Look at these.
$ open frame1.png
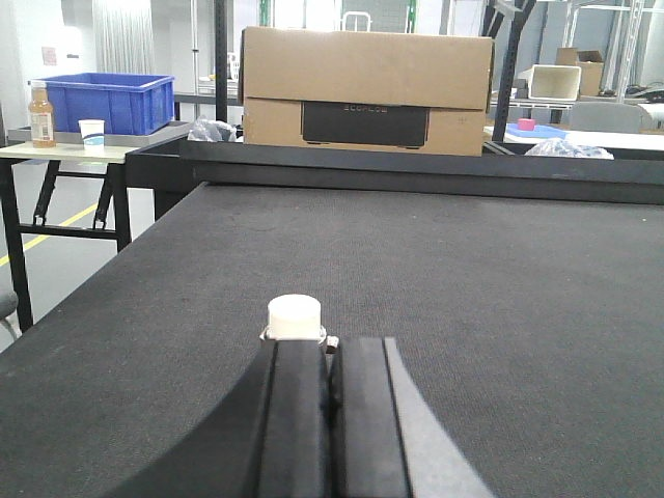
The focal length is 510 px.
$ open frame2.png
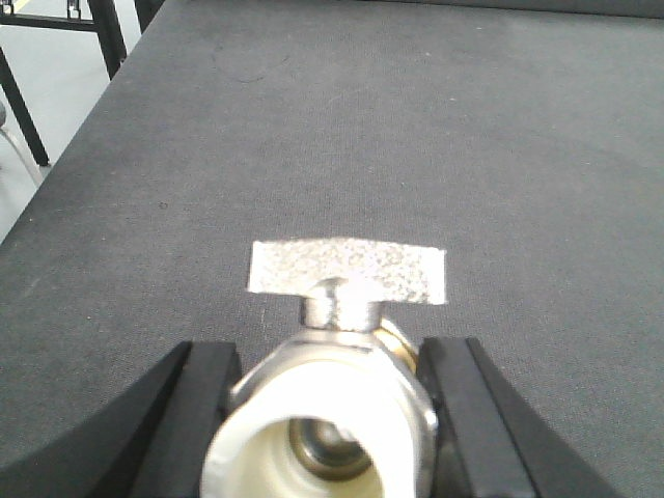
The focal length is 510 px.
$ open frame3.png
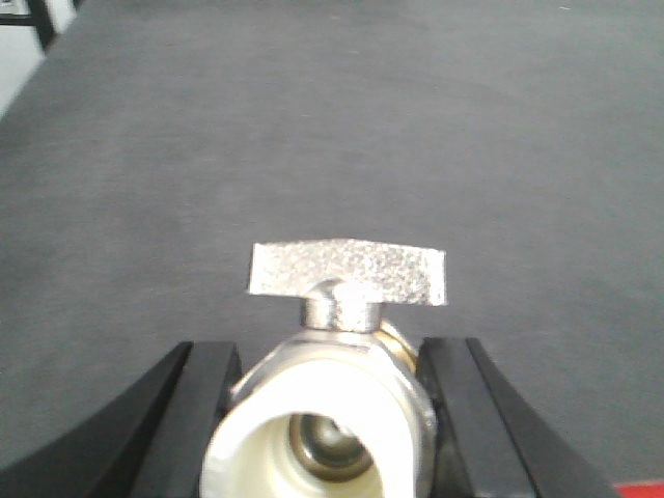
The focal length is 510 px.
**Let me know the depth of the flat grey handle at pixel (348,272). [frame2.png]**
11.8 centimeters.

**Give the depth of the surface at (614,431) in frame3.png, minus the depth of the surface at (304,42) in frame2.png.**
-40.7 centimeters.

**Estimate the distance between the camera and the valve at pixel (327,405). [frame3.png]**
9.3 centimeters.

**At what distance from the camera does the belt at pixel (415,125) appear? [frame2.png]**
60.7 centimeters.

